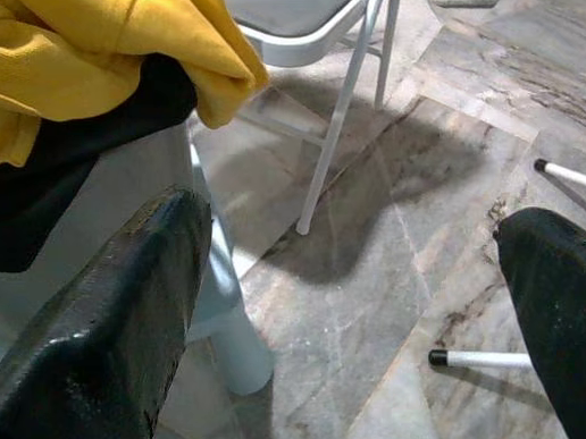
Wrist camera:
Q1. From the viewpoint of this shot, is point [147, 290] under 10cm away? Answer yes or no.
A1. Yes

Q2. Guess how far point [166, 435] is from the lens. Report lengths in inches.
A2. 27.8in

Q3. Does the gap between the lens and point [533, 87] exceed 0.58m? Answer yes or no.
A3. Yes

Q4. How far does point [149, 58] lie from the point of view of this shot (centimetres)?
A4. 24.1cm

